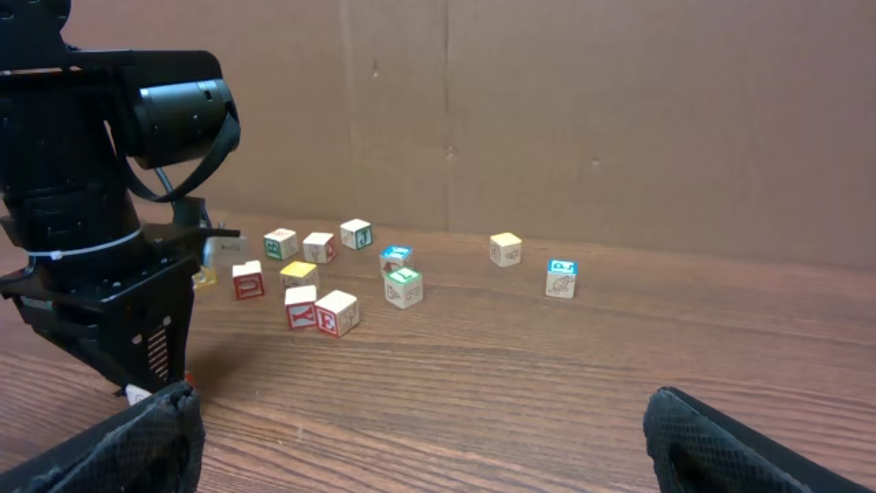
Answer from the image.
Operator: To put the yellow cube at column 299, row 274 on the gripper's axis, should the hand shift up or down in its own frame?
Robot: down
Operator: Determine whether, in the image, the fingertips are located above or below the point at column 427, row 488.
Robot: above
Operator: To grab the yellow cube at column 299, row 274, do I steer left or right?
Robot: left
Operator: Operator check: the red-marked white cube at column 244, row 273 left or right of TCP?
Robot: left
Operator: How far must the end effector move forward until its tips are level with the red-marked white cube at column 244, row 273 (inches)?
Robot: 14.0
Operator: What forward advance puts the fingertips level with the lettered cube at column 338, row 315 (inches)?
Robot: 11.0
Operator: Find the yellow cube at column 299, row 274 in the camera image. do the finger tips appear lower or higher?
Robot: lower
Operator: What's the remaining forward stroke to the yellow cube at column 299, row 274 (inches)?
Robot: 13.7
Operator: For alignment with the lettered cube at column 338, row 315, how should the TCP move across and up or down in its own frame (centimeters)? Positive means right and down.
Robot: (-9.1, 16.2)
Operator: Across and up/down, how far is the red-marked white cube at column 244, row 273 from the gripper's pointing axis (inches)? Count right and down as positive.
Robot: (-8.3, 6.2)
